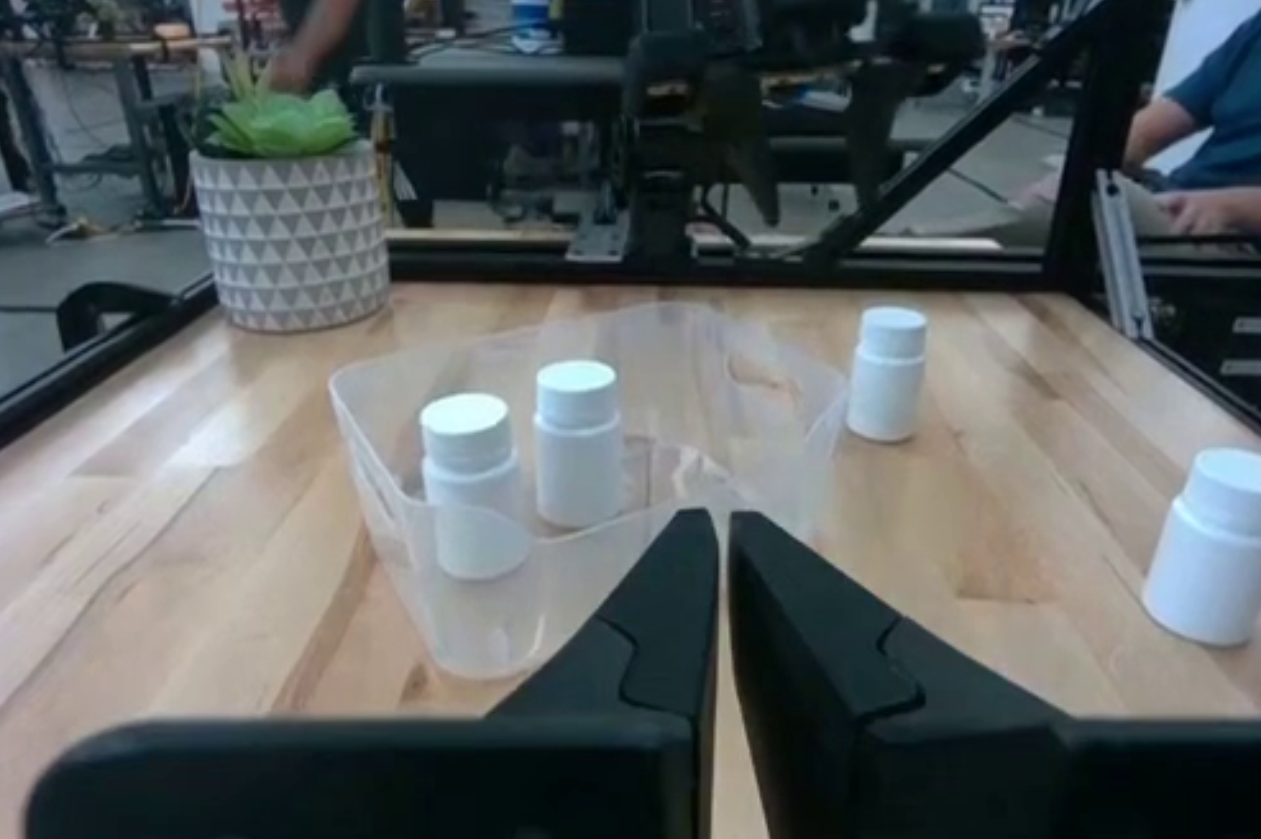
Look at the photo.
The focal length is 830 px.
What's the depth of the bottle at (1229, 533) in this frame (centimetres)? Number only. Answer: 31.2
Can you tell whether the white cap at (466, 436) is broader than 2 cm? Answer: yep
